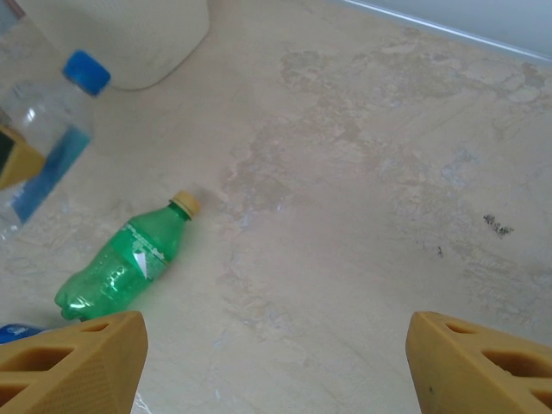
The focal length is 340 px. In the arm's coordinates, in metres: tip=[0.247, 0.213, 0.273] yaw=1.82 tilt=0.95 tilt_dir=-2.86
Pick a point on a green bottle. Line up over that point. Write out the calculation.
Green bottle: at (121, 263)
Spot straight below the gripper: (288, 366)
Error right in the picture ≈ -0.156 m
Error up in the picture ≈ 0.084 m
Picture right, in the arm's axes = (cos(yaw), sin(yaw)) = (cos(1.82), sin(1.82)) = (-0.247, 0.969)
Picture up, in the arm's axes = (-sin(yaw), cos(yaw)) = (-0.969, -0.247)
Move = error right * picture right + error up * picture up = -0.156 * (-0.247, 0.969) + 0.084 * (-0.969, -0.247) = (-0.043, -0.172) m
Goal = tip + move = (0.247, 0.213) + (-0.043, -0.172) = (0.204, 0.041) m
Length of the move = sqrt((-0.043)^2 + (-0.172)^2) = 0.177 m
Lined up already (within 0.02 m)? 0.177 >= 0.02, so no
